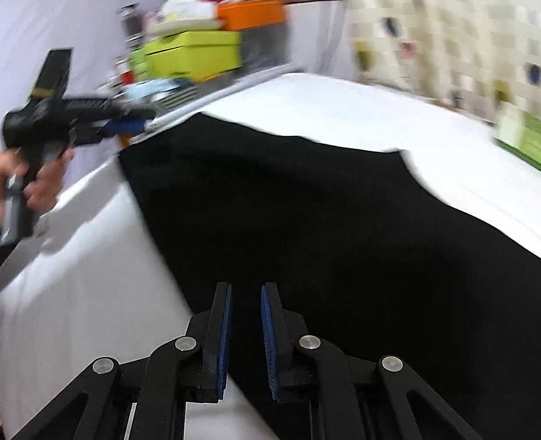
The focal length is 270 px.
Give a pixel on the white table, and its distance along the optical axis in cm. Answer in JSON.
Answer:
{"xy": [71, 302], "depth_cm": 17.5}

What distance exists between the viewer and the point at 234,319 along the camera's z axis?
0.153 m

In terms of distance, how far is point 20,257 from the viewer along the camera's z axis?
22.1 centimetres

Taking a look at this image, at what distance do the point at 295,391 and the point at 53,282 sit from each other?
0.821ft

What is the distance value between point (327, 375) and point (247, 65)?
2.448 feet

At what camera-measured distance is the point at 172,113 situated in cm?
51.5

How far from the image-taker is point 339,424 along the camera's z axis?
0.148ft

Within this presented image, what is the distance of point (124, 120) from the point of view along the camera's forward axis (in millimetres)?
255

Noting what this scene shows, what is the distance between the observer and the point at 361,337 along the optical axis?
133mm

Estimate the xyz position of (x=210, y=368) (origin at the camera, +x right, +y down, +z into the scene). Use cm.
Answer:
(-1.6, 4.2, 6.6)

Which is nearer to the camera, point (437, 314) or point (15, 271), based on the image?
point (437, 314)

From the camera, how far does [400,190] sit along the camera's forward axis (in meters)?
0.210

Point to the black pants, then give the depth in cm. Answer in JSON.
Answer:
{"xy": [333, 227], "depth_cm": 19.4}

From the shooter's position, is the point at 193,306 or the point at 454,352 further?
the point at 193,306

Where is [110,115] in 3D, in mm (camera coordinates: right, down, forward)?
(-152, -103, 213)

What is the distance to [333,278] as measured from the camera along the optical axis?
6.35 inches

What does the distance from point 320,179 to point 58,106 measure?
0.821ft

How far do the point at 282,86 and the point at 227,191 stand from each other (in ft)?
1.161

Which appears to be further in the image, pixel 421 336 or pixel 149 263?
pixel 149 263
